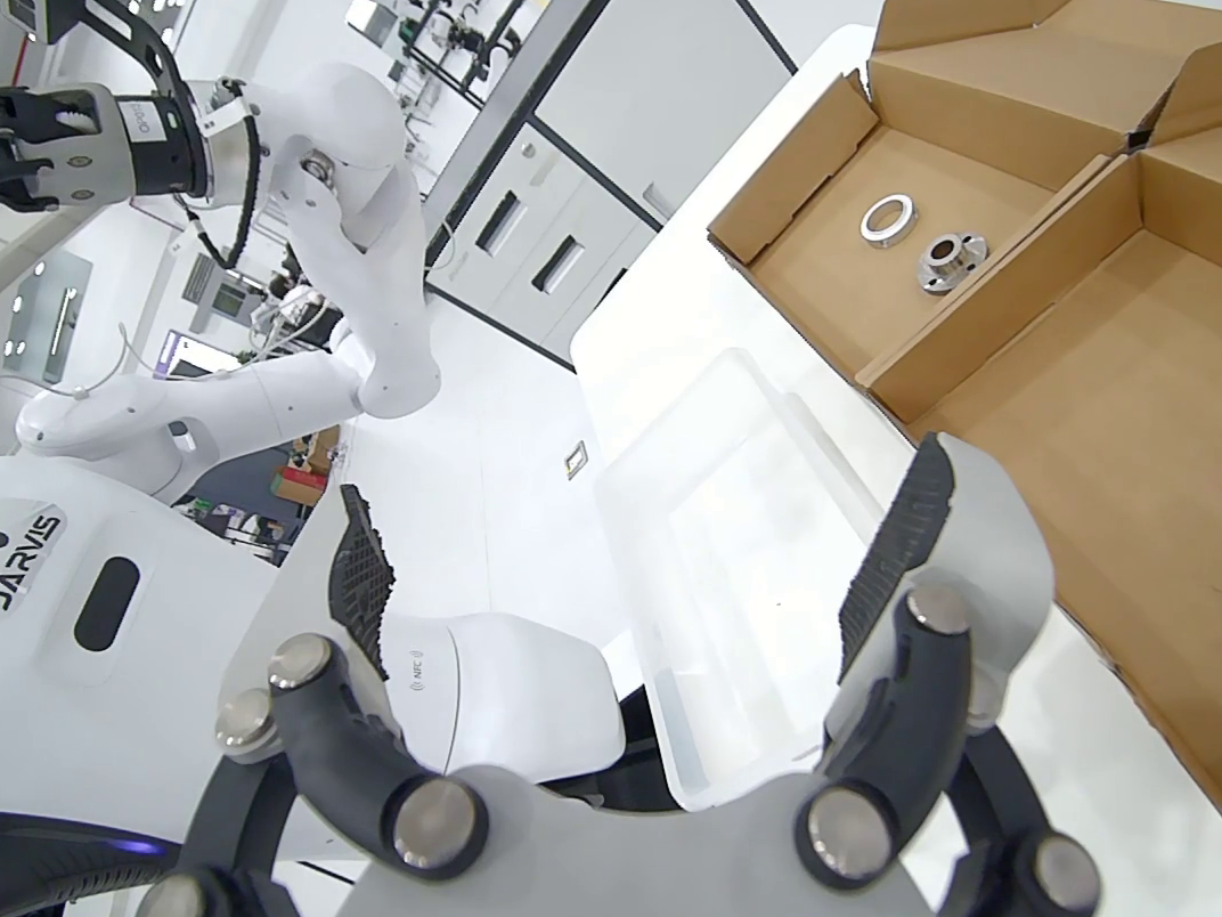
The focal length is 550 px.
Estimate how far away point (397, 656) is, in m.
0.477
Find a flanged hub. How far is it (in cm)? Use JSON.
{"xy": [946, 260], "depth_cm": 42.7}
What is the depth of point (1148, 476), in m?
0.295
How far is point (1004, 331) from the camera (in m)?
0.378
